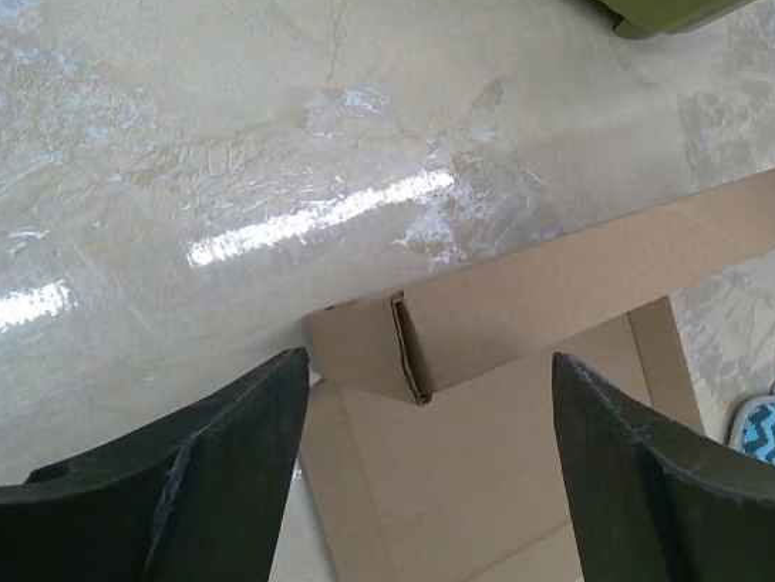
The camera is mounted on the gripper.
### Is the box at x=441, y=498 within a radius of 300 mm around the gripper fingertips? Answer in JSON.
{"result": true}

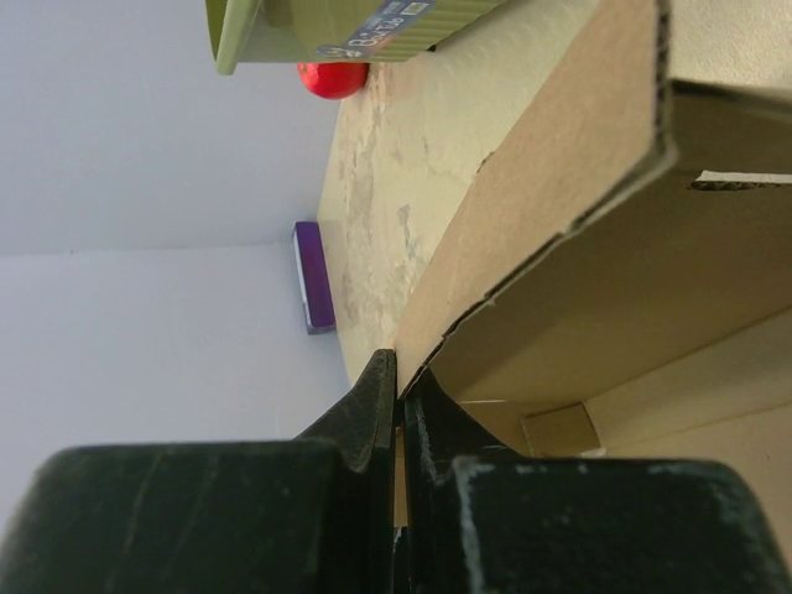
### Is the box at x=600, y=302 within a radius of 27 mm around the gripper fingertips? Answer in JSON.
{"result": false}

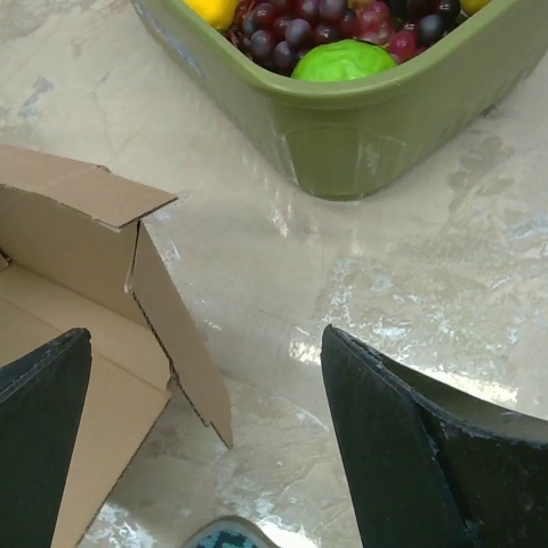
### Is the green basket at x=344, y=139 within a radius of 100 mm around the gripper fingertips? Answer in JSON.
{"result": false}

